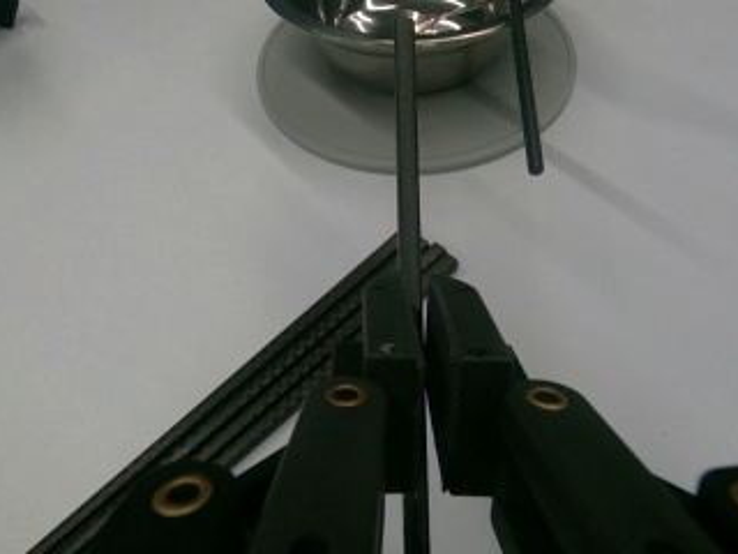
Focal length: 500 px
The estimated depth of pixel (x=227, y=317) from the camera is 18.8 cm.
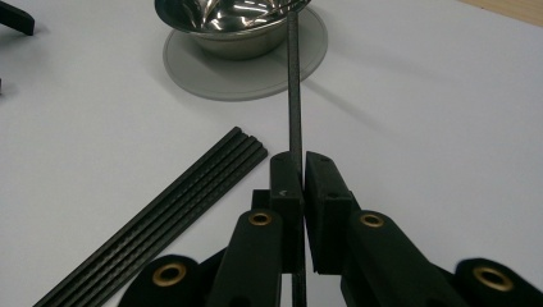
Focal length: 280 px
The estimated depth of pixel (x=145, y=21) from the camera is 30.9 cm.
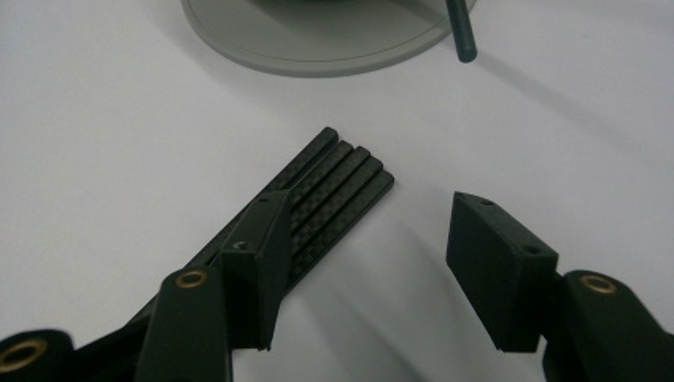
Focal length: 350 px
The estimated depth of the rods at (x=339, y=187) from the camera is 12.6 cm.
